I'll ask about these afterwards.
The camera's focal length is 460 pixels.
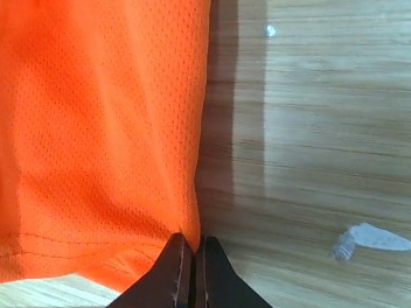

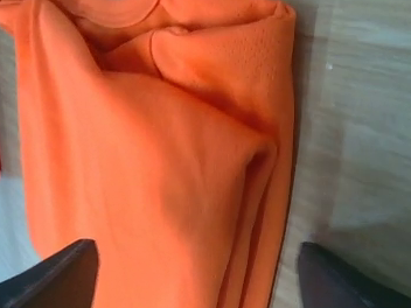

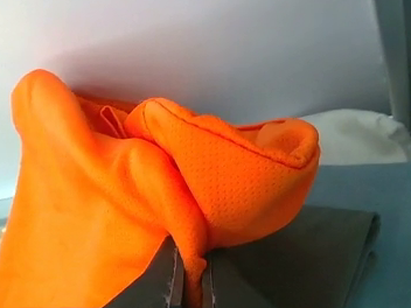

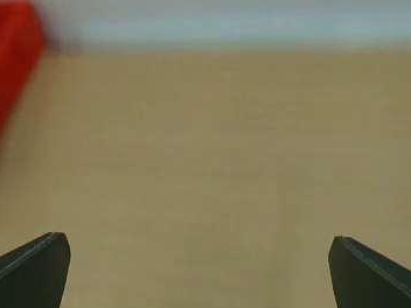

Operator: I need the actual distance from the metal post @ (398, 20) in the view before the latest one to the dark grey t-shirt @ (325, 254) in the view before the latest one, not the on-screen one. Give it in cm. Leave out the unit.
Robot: 12.4
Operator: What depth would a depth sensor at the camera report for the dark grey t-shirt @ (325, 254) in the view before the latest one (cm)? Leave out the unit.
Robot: 20.8
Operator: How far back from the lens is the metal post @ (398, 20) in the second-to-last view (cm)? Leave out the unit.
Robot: 23.7
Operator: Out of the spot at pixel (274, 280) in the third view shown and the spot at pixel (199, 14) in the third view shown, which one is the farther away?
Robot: spot at pixel (199, 14) in the third view shown
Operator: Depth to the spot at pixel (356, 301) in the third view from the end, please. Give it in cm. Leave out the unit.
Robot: 9.0
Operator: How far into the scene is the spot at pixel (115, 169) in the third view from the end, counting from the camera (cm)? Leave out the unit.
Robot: 18.6
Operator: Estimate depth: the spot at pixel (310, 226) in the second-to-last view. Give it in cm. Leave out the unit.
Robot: 22.3
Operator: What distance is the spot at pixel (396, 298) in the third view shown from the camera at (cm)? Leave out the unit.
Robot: 21.0
